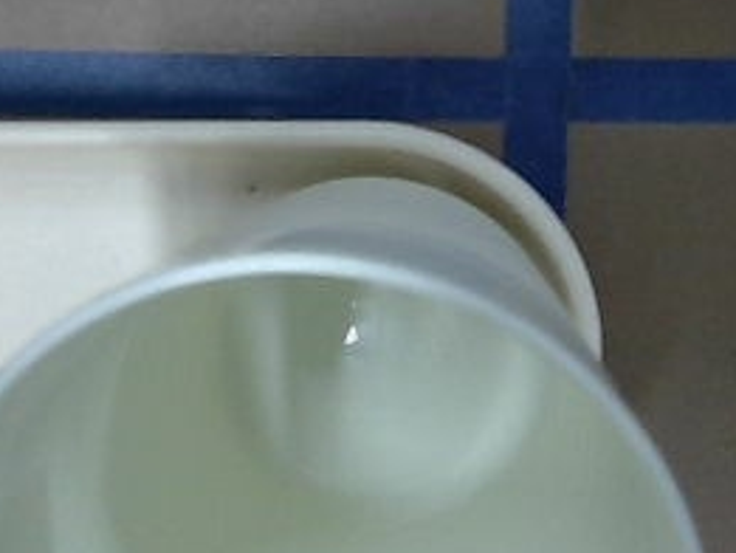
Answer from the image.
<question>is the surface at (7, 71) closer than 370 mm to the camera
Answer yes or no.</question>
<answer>yes</answer>
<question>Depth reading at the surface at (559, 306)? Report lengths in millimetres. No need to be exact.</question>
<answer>189</answer>
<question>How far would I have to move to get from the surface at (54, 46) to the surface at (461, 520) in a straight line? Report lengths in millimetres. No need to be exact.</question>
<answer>93</answer>
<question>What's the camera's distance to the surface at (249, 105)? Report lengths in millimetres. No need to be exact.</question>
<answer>199</answer>
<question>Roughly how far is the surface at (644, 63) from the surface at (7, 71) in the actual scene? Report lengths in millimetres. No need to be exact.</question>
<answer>96</answer>
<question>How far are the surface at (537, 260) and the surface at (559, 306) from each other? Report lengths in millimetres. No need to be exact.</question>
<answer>8</answer>
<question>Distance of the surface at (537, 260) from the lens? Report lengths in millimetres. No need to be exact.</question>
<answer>192</answer>
